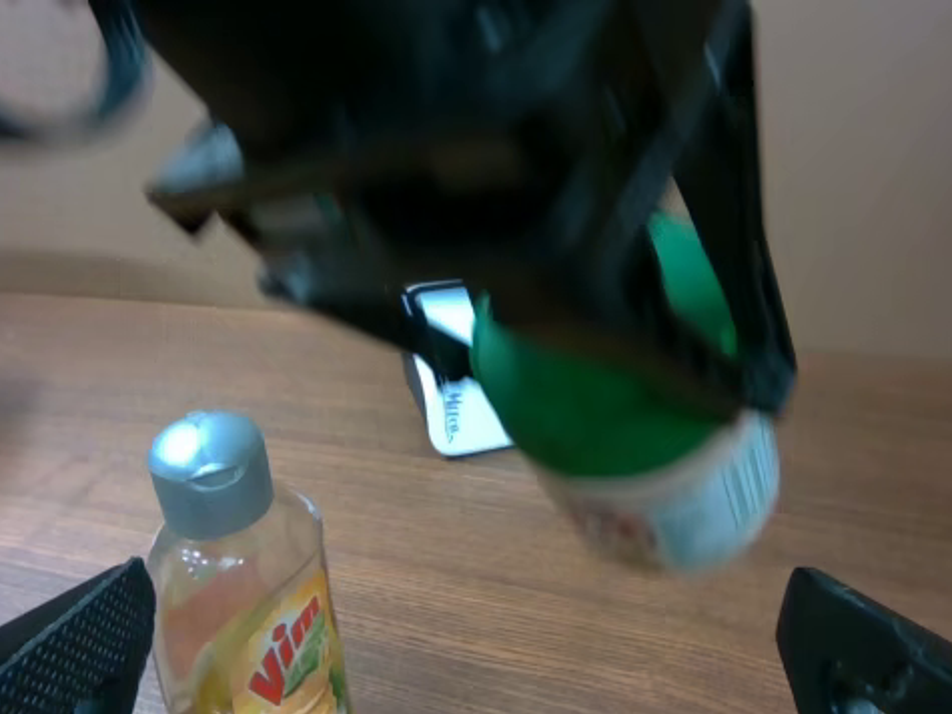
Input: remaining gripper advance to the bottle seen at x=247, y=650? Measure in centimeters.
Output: 6.6 cm
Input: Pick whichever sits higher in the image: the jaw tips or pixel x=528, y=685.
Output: The jaw tips
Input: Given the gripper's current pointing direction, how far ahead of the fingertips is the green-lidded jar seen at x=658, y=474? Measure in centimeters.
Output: 5.0 cm
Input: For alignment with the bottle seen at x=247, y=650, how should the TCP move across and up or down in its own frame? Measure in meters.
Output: Left: 0.065 m / down: 0.087 m
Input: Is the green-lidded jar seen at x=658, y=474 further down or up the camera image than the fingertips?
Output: Up
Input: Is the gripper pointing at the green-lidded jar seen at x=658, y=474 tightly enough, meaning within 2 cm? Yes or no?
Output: No
